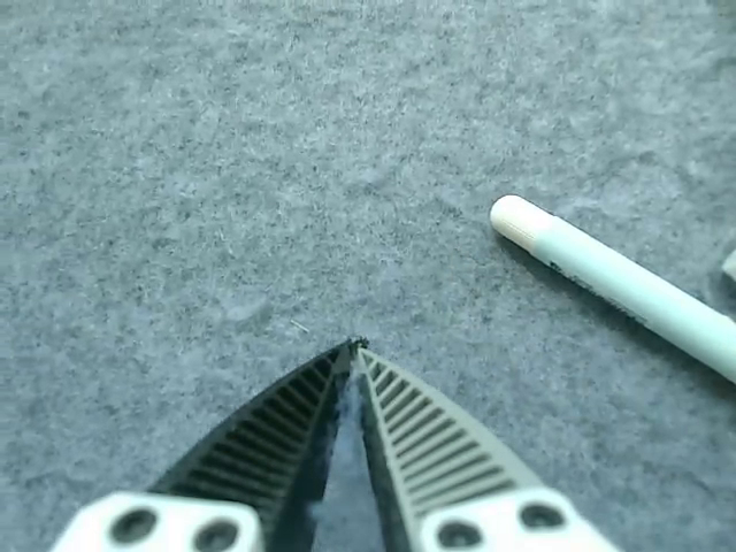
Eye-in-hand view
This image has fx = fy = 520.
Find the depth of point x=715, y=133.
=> about 14.1 centimeters
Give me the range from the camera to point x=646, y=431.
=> about 13.0 centimeters
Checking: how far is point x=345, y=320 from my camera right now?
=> about 15.0 centimeters
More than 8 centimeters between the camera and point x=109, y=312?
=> yes
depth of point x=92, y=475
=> about 15.6 centimeters
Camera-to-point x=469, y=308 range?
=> about 14.4 centimeters
